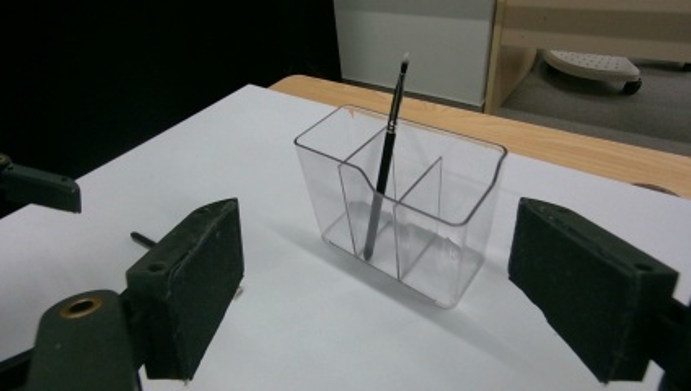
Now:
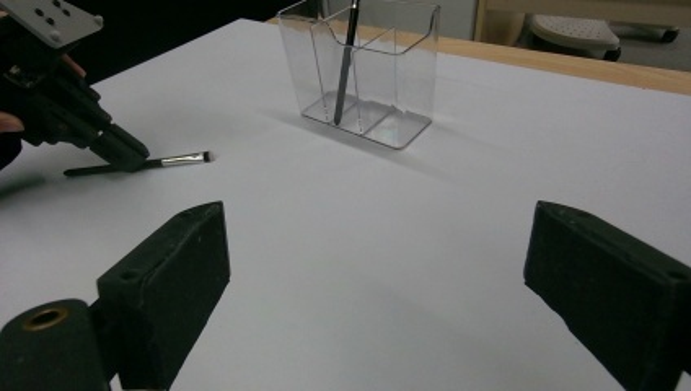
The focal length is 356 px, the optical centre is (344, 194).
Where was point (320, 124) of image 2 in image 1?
[345, 256]
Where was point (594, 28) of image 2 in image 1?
[611, 59]
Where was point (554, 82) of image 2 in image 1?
[625, 197]
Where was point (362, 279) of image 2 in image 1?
out of view
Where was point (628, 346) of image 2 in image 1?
on the gripper
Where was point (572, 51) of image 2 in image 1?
[589, 81]
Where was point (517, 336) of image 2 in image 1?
out of view
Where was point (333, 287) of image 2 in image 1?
out of view
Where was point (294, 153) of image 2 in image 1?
[316, 304]
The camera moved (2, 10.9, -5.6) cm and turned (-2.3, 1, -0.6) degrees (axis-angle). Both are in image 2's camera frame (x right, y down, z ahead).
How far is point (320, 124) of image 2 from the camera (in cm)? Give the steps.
Match in image 1: (345, 256)
Lens distortion: small
Without the rotation = (345, 256) rotated by (2.3, -1, 0.6) degrees = (338, 241)
Shift in y = 241 − 124 = 117 px
Pixels from centre = 241 − 194 = 47 px
Depth = (focal length × move down − pixels from centre × move ahead) ÷ shift = (356 × 10.9 − 47 × (-5.6)) ÷ 117 = (3880.4 − (-263.2)) ÷ 117 = 4143.6 ÷ 117 = 35.4 cm
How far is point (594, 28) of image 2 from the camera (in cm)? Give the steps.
Match in image 1: (611, 59)
Lens distortion: small
Without the rotation = (611, 59) rotated by (2.3, -1, 0.6) degrees = (607, 47)
Shift in y = 47 − 28 = 19 px
Pixels from centre = 47 − 194 = -147 px
Depth = (focal length × move down − pixels from centre × move ahead) ÷ shift = (356 × 10.9 − (-147) × (-5.6)) ÷ 19 = (3880.4 − 823.2) ÷ 19 = 3057.2 ÷ 19 = 160.9 cm
